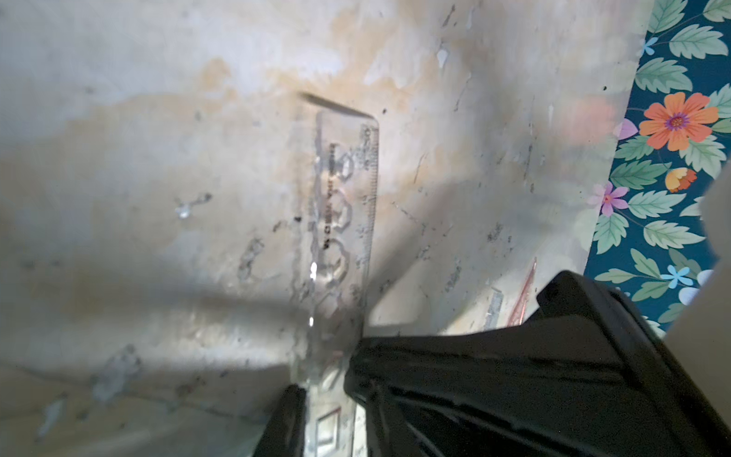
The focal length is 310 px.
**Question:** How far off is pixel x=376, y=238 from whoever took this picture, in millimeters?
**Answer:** Roughly 111 mm

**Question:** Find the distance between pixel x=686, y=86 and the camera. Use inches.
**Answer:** Roughly 22.1 in

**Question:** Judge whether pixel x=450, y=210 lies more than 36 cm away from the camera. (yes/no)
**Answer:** No

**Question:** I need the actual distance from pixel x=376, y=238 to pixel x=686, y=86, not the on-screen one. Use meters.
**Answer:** Roughly 0.731 m

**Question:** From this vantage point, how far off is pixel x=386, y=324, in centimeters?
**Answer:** Roughly 12.9 cm

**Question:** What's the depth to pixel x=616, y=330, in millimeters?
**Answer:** Roughly 115 mm

